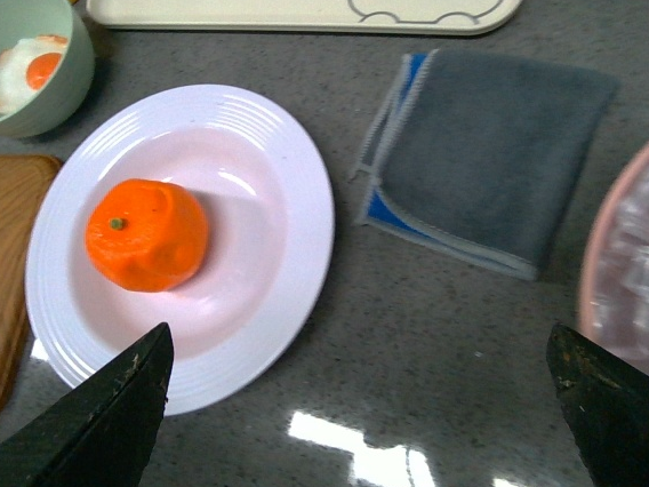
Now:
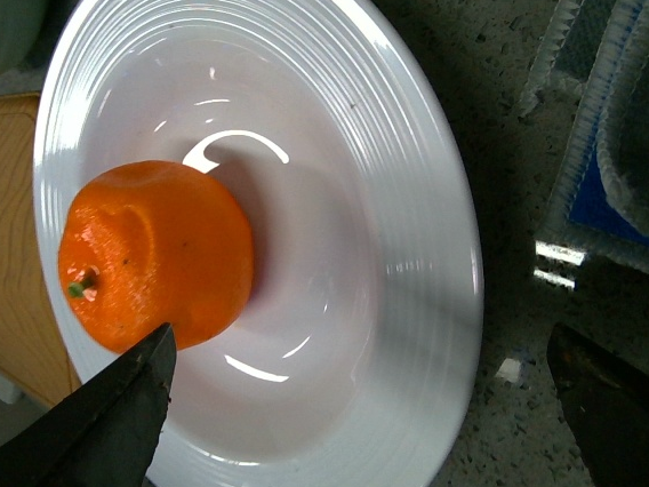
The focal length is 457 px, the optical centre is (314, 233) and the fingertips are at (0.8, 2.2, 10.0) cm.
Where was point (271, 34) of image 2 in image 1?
[247, 132]
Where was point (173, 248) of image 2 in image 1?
[179, 213]
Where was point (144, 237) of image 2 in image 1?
[167, 202]
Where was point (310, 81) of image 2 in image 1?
[262, 150]
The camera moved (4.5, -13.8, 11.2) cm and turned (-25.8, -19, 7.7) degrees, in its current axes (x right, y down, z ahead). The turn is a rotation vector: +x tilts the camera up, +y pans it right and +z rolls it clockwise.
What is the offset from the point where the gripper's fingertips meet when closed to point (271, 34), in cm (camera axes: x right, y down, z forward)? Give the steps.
In image 1: (247, 132)
Lens distortion: small
Without the rotation = (247, 132) rotated by (25.8, 19, -7.7) degrees = (372, -127)
Disparity in y = -127 - 34 = -161 px
Pixels from centre = -127 - 233 = -360 px
Depth = (focal length × move down - pixels from centre × move ahead) / disparity = (457 × (-13.8) - (-360) × 11.2) / (-161) = (-6306.6 - (-4032)) / (-161) = -2274.6 / (-161) = 14.1 cm
Right of the camera = (x - centre x) × depth / focal length = (271 - 314) × 14.1 / 457 = -1.3 cm
Down from the camera = (y - centre y) × depth / focal length = (34 - 233) × 14.1 / 457 = -6.1 cm
From the fingertips = (right, down, depth) - fingertips = (-1.3, -6.1, 14.1) - (0.8, 2.2, 10.0) = (-2.1, -8.3, 4.1) cm
Between the fingers? no
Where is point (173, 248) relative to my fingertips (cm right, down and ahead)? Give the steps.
In image 1: (179, 213)
Lens distortion: small
Without the rotation = (179, 213) rotated by (25.8, 19, -7.7) degrees = (313, 2)
Disparity in y = 2 - 248 = -246 px
Pixels from centre = 2 - 233 = -231 px
Depth = (focal length × move down - pixels from centre × move ahead) / disparity = (457 × (-13.8) - (-231) × 11.2) / (-246) = (-6306.6 - (-2587.2)) / (-246) = -3719.4 / (-246) = 15.1 cm
Right of the camera = (x - centre x) × depth / focal length = (173 - 314) × 15.1 / 457 = -4.7 cm
Down from the camera = (y - centre y) × depth / focal length = (248 - 233) × 15.1 / 457 = 0.5 cm
From the fingertips = (right, down, depth) - fingertips = (-4.7, 0.5, 15.1) - (0.8, 2.2, 10.0) = (-5.5, -1.7, 5.1) cm
Between the fingers? no
